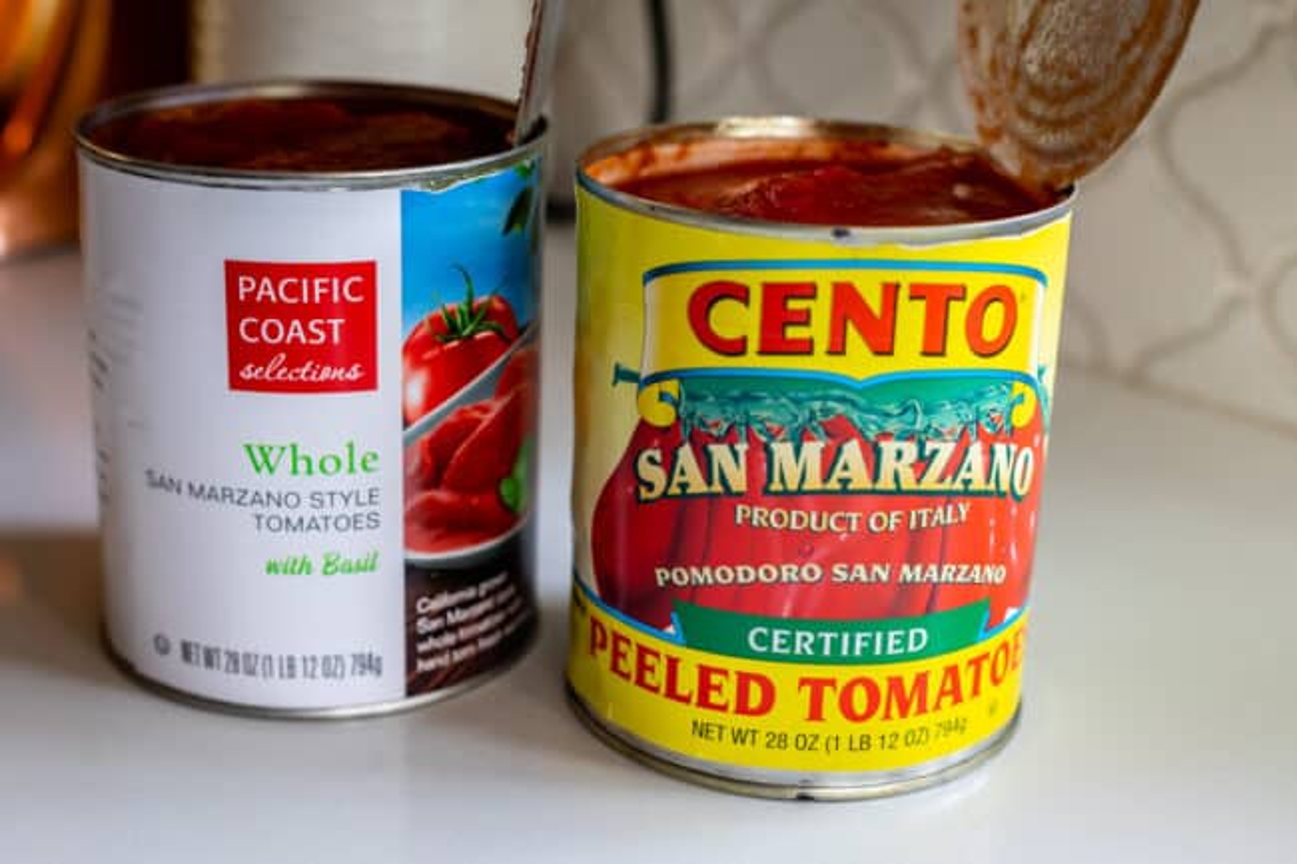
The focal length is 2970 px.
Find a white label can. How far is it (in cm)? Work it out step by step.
Position in the image: (312, 396)
Endpoints: (288, 84), (336, 713)
Apparent size = √((336 - 288)² + (713 - 84)²) = 631 px
Real size ≈ 13.1 cm
Distance = focal length · real size / apparent size = 2970 · 13.1 / 631 = 61.7 cm
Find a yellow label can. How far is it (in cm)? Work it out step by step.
Position in the image: (807, 479)
Endpoints: (789, 120), (813, 797)
Apparent size = √((813 - 789)² + (797 - 120)²) = 677 px
Real size ≈ 13.5 cm
Distance = focal length · real size / apparent size = 2970 · 13.5 / 677 = 59.2 cm
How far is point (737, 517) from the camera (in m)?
0.59
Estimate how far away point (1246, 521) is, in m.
0.76
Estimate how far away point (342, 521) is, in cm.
61.6
